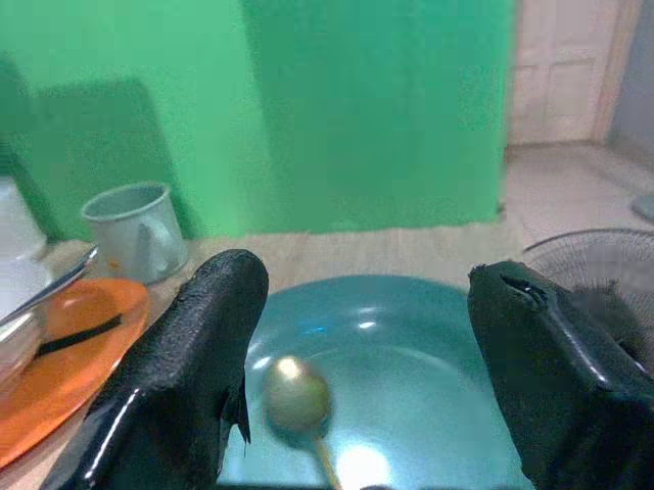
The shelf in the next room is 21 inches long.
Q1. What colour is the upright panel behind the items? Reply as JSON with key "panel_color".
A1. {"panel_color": "green"}

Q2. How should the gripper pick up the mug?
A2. Grip it gently by the handle or around the body, and keep it upright in case there's something in it.

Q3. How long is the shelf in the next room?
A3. The shelf in the next room is 21 inches long.

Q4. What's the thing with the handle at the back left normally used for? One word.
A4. Drinking

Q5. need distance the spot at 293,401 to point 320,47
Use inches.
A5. 11.5

